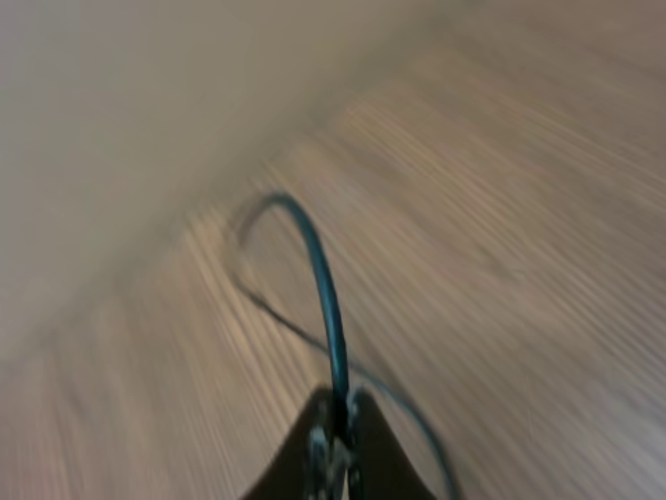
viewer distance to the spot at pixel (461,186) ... 29.4 centimetres
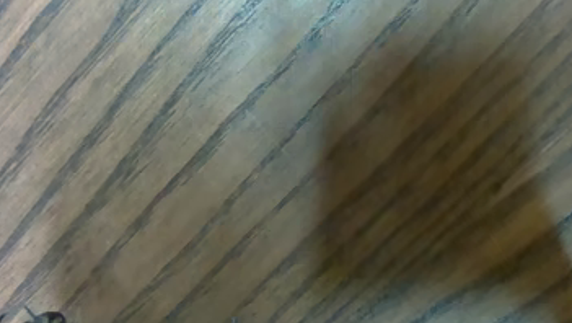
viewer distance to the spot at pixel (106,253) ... 11.5 centimetres
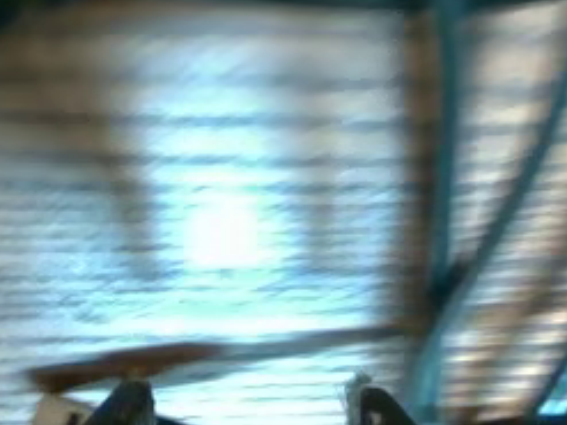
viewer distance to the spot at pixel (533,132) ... 9.7 centimetres
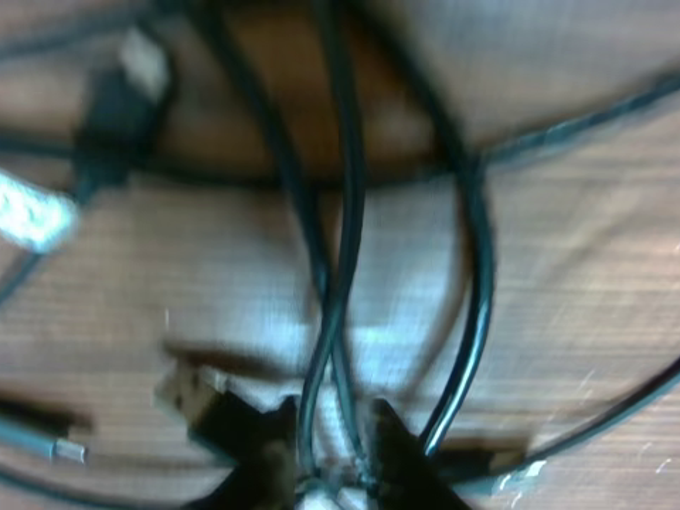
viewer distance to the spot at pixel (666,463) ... 13.2 centimetres
